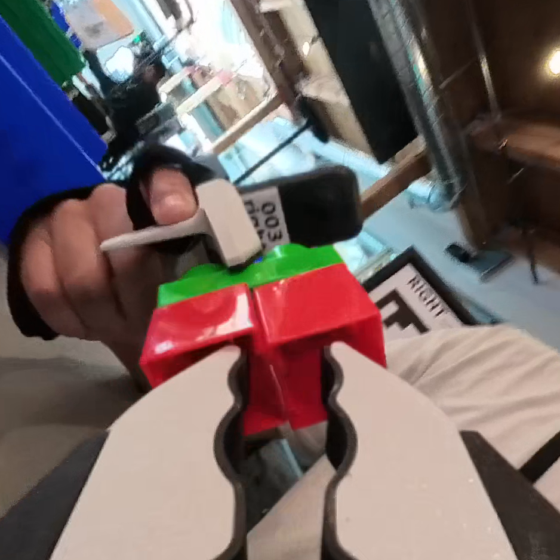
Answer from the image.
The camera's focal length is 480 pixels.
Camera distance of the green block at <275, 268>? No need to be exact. The depth is 17 centimeters.
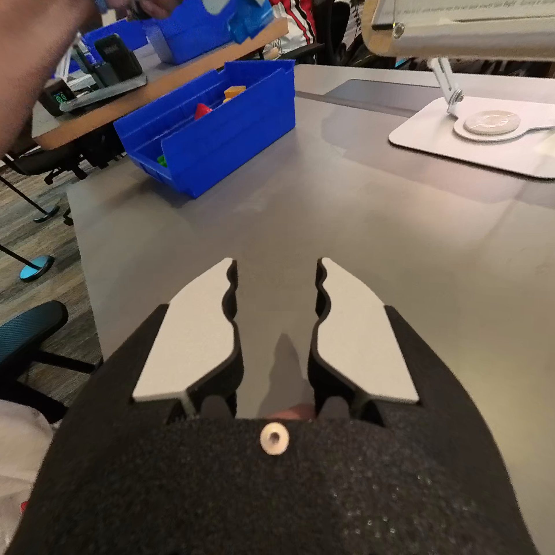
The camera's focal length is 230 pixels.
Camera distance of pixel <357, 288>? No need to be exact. The depth is 10 centimeters.
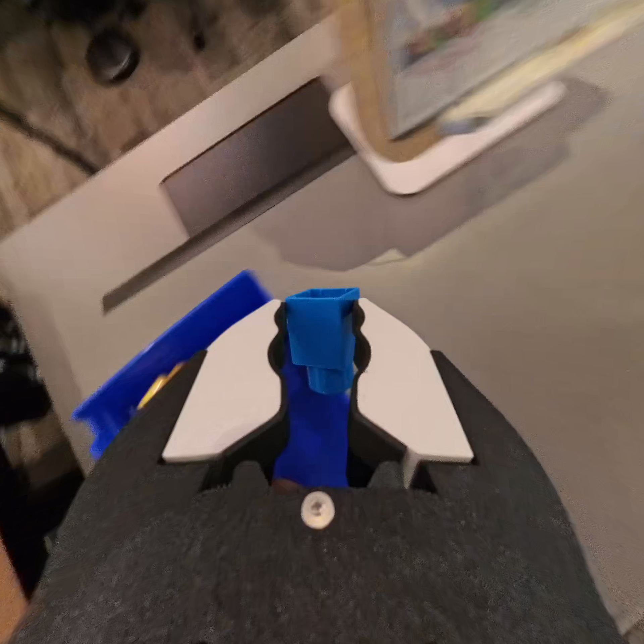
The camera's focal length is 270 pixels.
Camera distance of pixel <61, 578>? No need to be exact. The depth is 4 centimeters.
